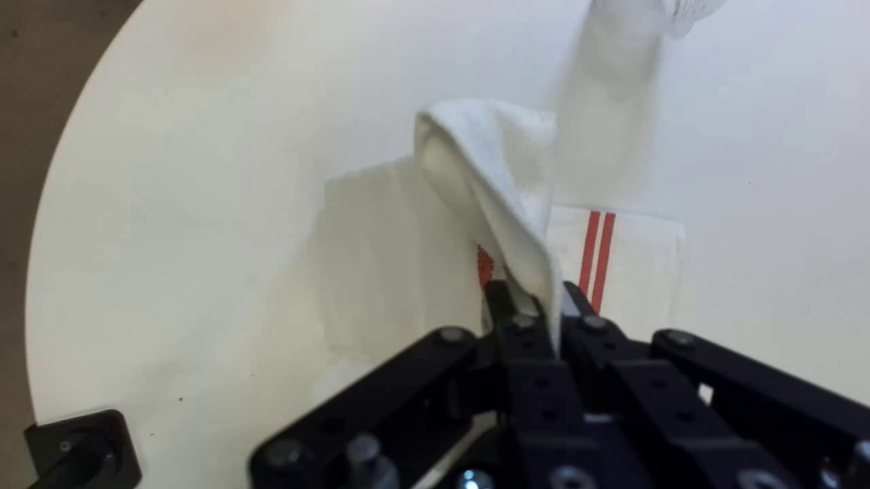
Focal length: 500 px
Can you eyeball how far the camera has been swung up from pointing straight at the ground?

6°.

